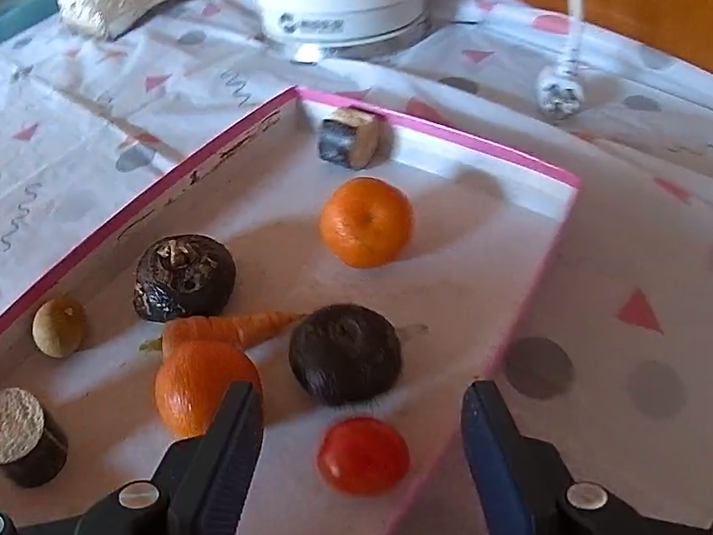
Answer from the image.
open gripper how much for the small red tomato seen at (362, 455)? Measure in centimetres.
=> The physical width of the small red tomato seen at (362, 455) comes out to 3.1 cm.
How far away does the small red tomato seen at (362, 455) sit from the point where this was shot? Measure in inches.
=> The z-distance from the camera to the small red tomato seen at (362, 455) is 6.5 in.
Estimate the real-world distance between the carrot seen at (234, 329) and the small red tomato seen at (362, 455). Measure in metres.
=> The carrot seen at (234, 329) and the small red tomato seen at (362, 455) sit about 0.079 m from each other.
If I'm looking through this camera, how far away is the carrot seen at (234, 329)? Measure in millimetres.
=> The depth of the carrot seen at (234, 329) is 213 mm.
